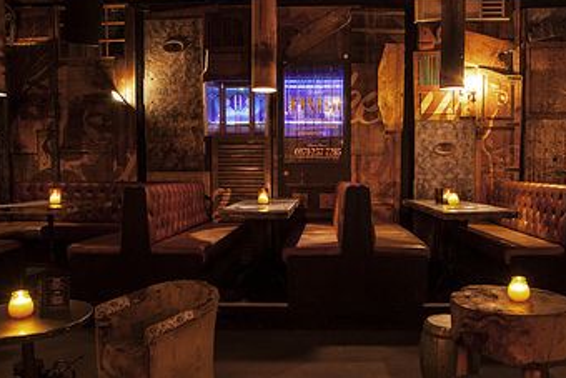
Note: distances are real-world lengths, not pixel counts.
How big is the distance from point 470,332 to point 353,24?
5696mm

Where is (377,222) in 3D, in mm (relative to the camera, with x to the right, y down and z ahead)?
(1271, 449, 7075)

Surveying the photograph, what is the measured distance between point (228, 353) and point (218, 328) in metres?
0.64

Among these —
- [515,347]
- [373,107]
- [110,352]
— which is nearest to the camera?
[515,347]

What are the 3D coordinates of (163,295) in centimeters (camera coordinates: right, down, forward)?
(-68, 62, 313)

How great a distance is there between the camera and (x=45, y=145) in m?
7.79

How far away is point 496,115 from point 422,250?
11.7ft

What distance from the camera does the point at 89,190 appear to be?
7072 mm

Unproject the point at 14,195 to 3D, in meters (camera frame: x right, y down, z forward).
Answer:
(-3.80, 0.10, 7.82)

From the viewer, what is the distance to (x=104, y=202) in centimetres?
706

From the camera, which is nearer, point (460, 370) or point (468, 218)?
point (460, 370)

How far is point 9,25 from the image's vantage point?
782 cm

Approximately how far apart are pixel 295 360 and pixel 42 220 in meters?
4.69

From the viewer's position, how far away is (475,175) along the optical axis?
719 centimetres

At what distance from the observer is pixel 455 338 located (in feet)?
8.16

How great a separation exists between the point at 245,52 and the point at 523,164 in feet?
13.5

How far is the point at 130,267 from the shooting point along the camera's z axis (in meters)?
4.66

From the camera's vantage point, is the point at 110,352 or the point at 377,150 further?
the point at 377,150

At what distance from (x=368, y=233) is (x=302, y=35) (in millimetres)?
3826

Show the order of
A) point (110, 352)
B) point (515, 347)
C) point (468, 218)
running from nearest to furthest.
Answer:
1. point (515, 347)
2. point (110, 352)
3. point (468, 218)

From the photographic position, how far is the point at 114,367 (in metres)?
2.77

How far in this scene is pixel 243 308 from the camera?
4.64 meters

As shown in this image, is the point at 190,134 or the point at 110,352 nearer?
the point at 110,352
